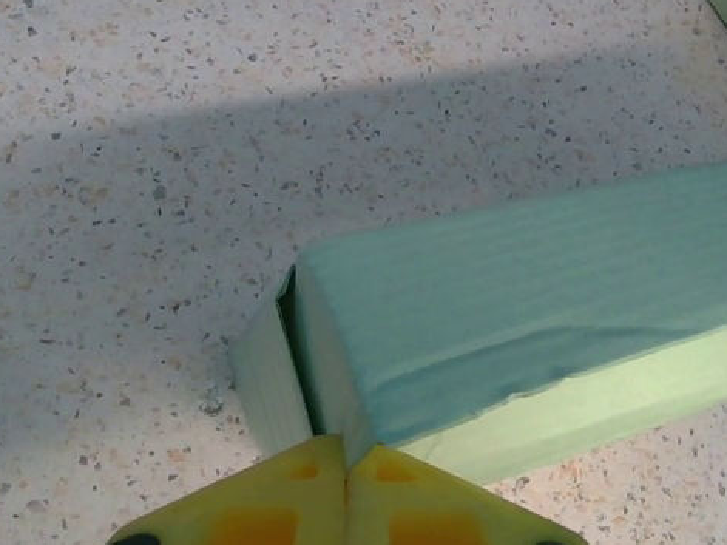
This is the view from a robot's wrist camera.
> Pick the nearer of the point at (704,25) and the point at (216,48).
The point at (216,48)
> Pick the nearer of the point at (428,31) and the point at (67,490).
The point at (67,490)
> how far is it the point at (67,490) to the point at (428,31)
Approx. 0.208 meters
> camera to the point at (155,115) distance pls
Approx. 0.205 meters
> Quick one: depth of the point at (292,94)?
Approx. 0.219 meters
